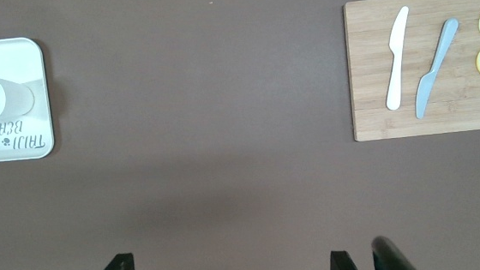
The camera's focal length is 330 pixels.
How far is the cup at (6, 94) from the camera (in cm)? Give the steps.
Real span: about 6.4 cm
Edge pixels: (6, 80), (6, 117)
Span in the image = 117 - 80 = 37 px
Distance = focal length * real span / span in the image = 330 * 6.4 / 37 = 57.1 cm
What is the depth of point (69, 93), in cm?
60.5
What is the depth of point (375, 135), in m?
0.574
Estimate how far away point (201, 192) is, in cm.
60.9
